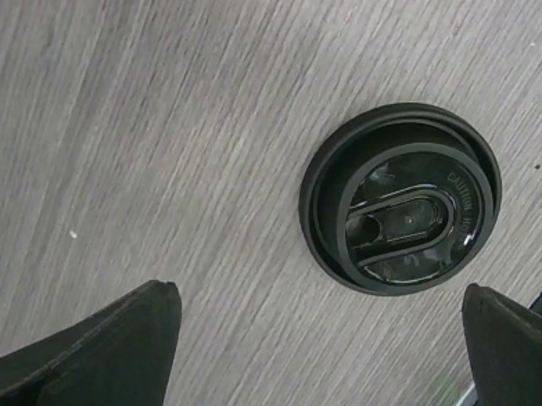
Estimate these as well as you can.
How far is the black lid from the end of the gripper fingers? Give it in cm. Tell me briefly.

About 8.7 cm.

